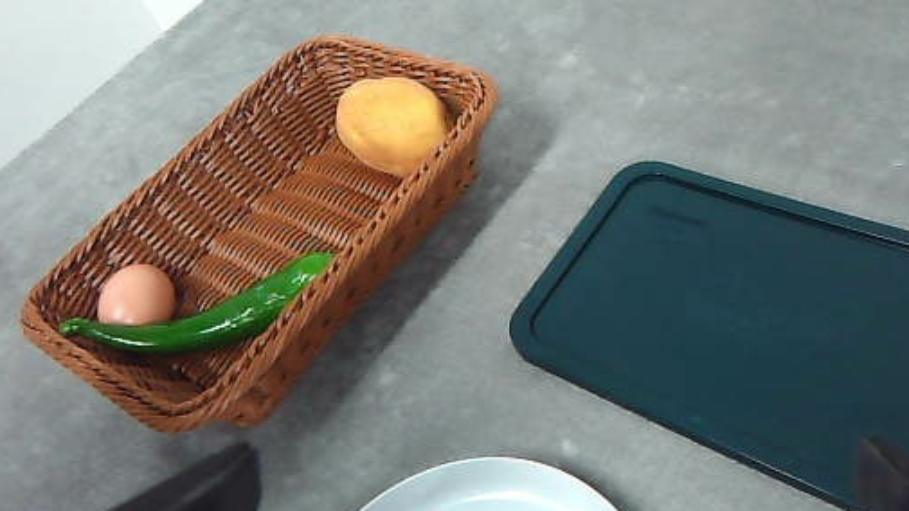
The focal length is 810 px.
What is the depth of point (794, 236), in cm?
47.1
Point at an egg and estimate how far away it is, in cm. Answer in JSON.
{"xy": [139, 295], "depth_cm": 50.5}
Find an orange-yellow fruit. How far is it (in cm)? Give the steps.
Location: (393, 123)
Endpoints: (354, 156), (423, 87)
Size in the image = sqrt((423 - 354)^2 + (156 - 87)^2) = 98 px
Real size ≈ 6.4 cm
Depth = focal length * real size / size in the image = 810 * 6.4 / 98 = 52.9 cm
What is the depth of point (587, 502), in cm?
38.7
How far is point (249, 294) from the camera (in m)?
0.494
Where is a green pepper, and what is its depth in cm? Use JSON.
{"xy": [207, 313], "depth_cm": 49.1}
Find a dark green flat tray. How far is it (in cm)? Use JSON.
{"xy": [794, 328], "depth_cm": 43.4}
